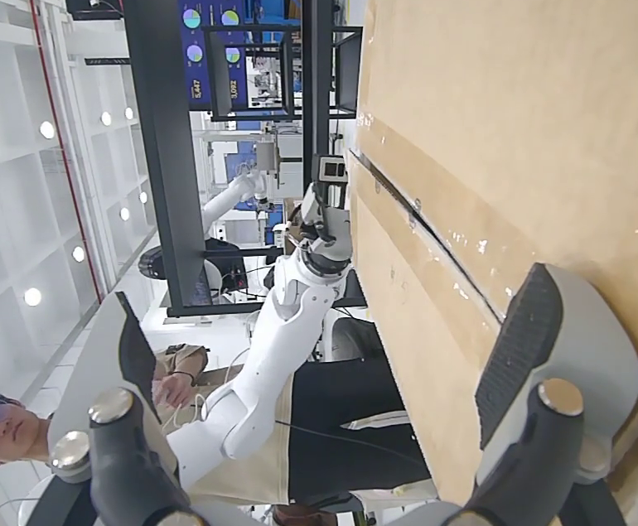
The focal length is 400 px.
In camera coordinates, the spot at <460, 141> has a depth of 15 cm.
Of the spot at <253, 413> and the spot at <23, 189>, the more remote from the camera is the spot at <23, 189>.
The segment joining the spot at <23, 189> and the spot at <436, 349> has a length of 590 cm.
From the spot at <253, 413> to the spot at <36, 222> it is 550 cm.
Looking through the camera, the spot at <186, 242> is about 90 cm away.
